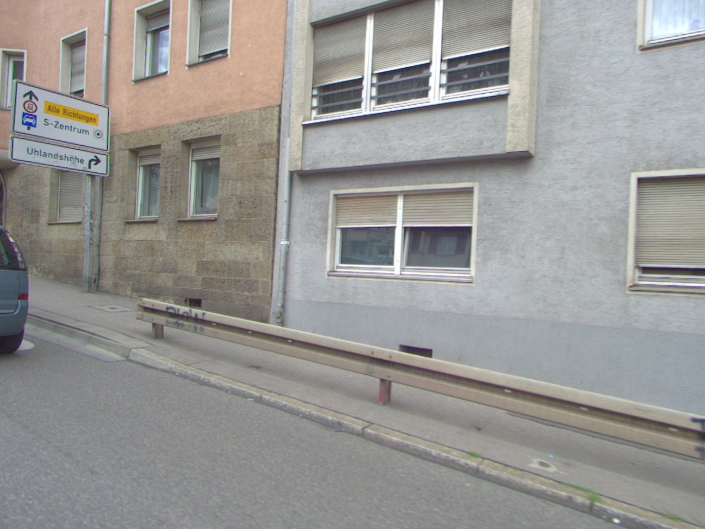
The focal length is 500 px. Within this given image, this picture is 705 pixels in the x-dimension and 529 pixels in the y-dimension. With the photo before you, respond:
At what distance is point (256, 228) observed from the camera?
30.0 feet

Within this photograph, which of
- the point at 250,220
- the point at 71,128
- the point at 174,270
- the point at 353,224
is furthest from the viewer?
the point at 71,128

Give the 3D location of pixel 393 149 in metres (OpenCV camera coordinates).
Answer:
(0.61, -1.60, 7.26)

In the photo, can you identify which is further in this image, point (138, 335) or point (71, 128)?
point (71, 128)

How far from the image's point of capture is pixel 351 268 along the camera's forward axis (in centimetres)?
803

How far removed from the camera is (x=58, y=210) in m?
13.9

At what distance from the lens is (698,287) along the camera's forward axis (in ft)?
16.7

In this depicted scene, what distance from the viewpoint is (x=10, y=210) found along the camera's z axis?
15030mm

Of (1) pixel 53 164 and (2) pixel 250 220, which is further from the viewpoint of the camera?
(1) pixel 53 164

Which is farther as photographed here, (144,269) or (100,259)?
(100,259)

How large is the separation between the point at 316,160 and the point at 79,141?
6.28m

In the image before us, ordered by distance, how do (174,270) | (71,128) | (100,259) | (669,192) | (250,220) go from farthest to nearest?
1. (100,259)
2. (71,128)
3. (174,270)
4. (250,220)
5. (669,192)

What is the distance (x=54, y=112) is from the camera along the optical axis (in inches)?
435

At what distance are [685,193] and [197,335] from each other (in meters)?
6.91

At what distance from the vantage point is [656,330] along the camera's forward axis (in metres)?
5.28

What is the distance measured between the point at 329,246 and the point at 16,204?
11.1m

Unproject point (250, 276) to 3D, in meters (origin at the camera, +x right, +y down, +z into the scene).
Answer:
(-1.80, 0.21, 9.17)

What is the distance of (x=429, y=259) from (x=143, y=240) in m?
6.85

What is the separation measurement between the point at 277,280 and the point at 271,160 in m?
2.04

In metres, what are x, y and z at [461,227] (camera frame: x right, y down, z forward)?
(1.56, -0.51, 7.01)

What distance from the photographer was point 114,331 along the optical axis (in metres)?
7.73

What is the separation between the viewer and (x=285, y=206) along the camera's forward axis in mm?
8590

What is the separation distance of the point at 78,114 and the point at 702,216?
11.8 meters
